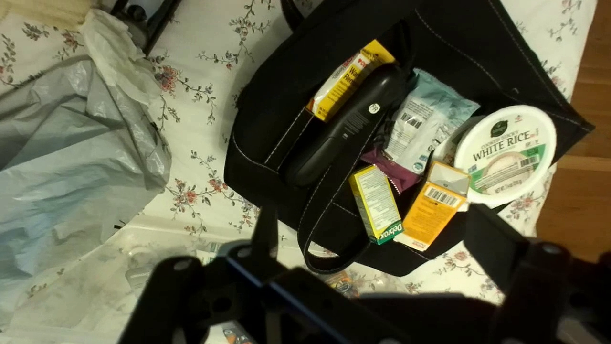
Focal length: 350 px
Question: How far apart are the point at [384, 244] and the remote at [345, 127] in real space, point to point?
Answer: 0.207 meters

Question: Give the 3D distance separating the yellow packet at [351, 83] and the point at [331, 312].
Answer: 0.360 meters

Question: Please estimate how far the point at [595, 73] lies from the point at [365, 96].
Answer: 1.565 meters

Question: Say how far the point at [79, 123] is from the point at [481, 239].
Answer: 0.456 meters

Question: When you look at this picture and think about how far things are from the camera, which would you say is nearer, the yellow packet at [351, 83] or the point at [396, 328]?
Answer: the point at [396, 328]

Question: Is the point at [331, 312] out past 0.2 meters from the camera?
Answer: no

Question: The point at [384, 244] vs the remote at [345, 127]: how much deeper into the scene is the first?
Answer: 0.112 meters

